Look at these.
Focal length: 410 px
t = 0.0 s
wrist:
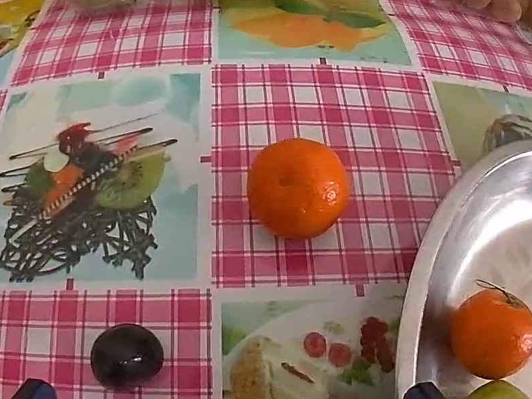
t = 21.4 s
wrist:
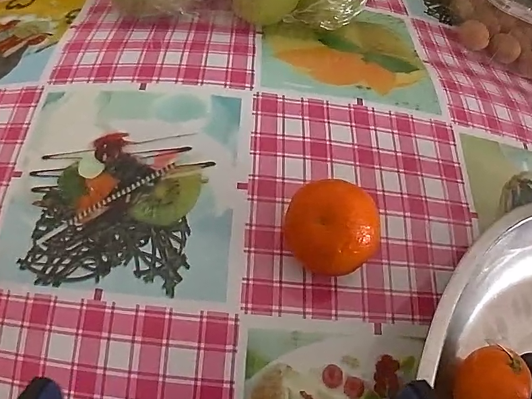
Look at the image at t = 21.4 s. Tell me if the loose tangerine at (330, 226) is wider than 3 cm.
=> yep
